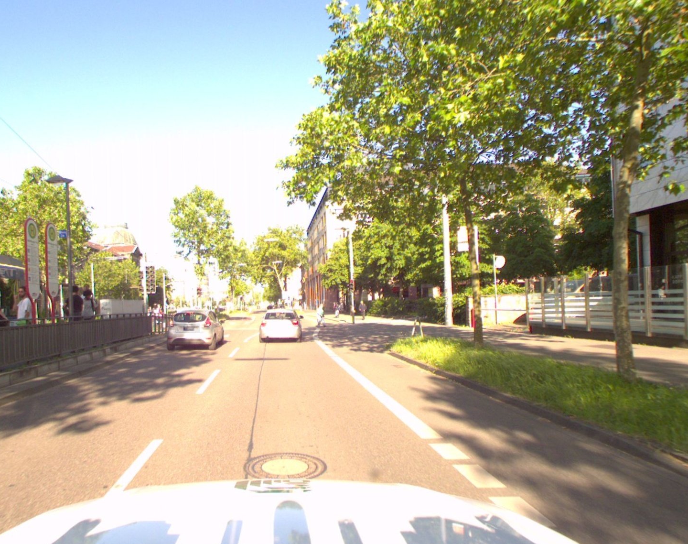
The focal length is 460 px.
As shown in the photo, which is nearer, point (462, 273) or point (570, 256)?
point (462, 273)

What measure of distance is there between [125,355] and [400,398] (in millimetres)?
8903

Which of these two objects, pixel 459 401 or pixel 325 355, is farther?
pixel 325 355

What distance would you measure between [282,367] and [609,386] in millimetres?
6854

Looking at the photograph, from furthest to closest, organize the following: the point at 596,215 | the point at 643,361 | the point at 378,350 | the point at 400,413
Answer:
the point at 596,215
the point at 378,350
the point at 643,361
the point at 400,413

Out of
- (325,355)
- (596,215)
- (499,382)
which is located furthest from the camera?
(596,215)

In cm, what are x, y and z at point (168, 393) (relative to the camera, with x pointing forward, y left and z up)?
(783, 317, -215)

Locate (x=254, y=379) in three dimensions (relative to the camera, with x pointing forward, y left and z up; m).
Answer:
(9.51, 1.94, -2.23)

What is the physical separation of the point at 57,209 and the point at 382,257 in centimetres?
2592

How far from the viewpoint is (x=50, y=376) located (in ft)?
27.8

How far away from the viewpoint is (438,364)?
10.8 metres

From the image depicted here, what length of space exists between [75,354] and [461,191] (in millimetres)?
10612

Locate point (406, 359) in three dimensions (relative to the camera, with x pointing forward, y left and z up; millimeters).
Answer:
(12867, -1576, -2354)

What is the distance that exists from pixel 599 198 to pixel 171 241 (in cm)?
3040

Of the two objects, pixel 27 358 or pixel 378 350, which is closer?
pixel 27 358

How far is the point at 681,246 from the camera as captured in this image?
19.9 metres

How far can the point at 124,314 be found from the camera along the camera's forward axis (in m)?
14.6

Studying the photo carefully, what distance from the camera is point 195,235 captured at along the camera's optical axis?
35.5 meters

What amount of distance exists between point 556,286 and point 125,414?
57.8ft

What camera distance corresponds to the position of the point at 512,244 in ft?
149

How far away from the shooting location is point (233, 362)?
485 inches

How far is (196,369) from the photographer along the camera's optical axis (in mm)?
10838

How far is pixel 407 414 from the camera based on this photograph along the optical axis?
659 cm
